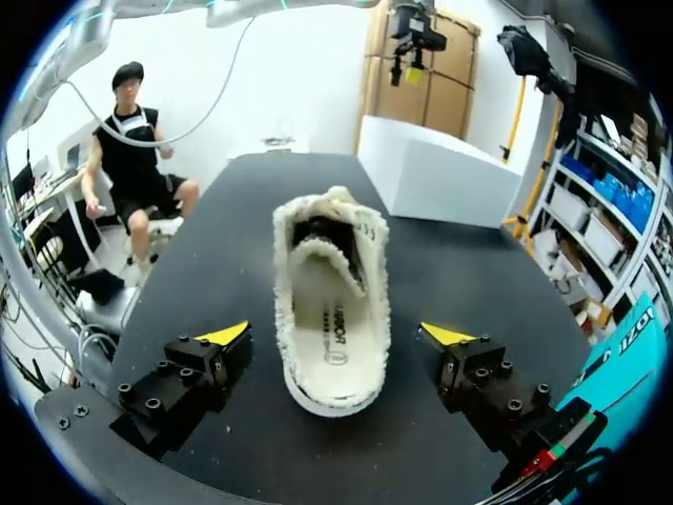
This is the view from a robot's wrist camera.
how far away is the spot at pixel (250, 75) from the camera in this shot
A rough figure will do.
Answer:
around 103 centimeters
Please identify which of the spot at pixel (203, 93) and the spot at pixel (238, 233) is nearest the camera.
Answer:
the spot at pixel (238, 233)
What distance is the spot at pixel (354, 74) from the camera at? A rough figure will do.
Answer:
around 110 centimeters
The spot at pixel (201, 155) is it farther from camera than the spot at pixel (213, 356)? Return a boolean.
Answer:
true
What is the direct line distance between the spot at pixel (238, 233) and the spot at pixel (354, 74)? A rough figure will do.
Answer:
around 139 centimeters
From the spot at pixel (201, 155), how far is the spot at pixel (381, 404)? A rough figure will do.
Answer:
around 177 centimeters
